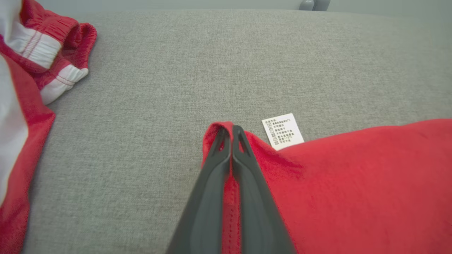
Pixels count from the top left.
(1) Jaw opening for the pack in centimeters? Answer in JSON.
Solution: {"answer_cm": null}
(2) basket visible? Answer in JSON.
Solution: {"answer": false}
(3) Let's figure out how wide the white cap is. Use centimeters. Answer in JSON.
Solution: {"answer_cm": null}
(4) Give the pixel coordinates of the white care label. Answer in JSON.
Solution: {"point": [283, 131]}
